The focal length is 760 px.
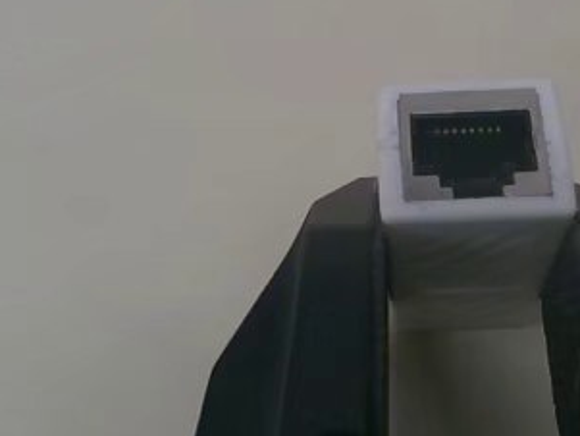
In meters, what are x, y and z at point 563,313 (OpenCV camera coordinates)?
(0.029, 0.010, 0.079)

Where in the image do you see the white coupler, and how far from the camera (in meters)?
[474,176], 0.080 meters

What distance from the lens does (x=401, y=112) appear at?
8.4 cm

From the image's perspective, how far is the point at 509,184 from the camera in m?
0.079

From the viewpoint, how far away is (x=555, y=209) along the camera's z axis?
0.253 ft

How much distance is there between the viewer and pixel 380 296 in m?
0.070

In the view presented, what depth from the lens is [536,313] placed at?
0.313 ft

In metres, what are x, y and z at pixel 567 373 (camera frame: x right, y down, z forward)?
(0.029, 0.016, 0.077)

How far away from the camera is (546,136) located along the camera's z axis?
8.1 centimetres

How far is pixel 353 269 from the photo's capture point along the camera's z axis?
0.072m

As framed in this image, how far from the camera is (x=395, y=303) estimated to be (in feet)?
0.314
